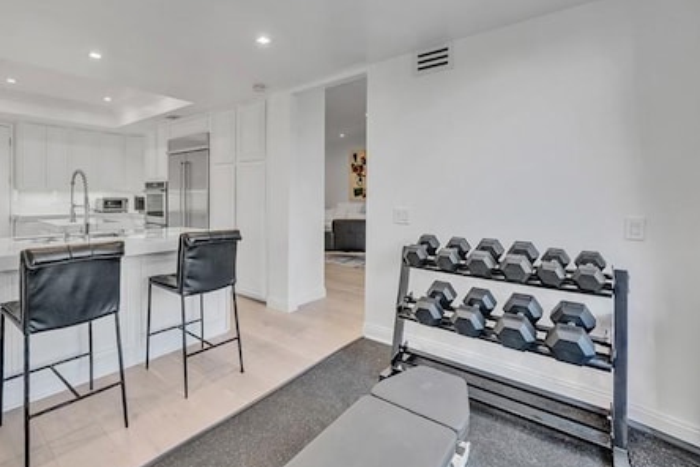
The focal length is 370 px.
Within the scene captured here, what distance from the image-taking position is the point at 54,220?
5.24m

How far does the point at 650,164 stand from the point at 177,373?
3.25m

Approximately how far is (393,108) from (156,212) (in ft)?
13.4

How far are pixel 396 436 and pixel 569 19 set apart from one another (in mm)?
2615

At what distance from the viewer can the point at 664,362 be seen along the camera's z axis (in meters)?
2.46

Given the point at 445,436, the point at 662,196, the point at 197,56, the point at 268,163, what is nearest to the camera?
the point at 445,436

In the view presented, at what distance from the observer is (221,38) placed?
2524mm

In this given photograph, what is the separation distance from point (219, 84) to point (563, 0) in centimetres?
288

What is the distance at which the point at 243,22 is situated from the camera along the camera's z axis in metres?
2.31

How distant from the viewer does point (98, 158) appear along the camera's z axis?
18.0 feet

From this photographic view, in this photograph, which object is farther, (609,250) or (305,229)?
(305,229)

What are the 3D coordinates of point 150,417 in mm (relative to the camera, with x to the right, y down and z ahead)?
(-1187, 1067, 2132)

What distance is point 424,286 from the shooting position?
3.22 m

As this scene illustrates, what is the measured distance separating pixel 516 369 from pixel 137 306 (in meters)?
2.75

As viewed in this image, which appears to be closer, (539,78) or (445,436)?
(445,436)

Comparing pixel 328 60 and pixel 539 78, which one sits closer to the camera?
pixel 539 78

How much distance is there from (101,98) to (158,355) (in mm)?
3851

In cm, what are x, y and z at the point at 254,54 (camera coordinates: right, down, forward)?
(-81, -149, 286)

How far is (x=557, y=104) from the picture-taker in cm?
258

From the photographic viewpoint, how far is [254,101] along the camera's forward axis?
414 cm

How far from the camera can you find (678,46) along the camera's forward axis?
2.24 meters

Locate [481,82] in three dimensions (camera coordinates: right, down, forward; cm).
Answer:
(92, -112, 281)

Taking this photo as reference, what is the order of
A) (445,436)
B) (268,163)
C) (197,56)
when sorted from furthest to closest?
(268,163) > (197,56) > (445,436)
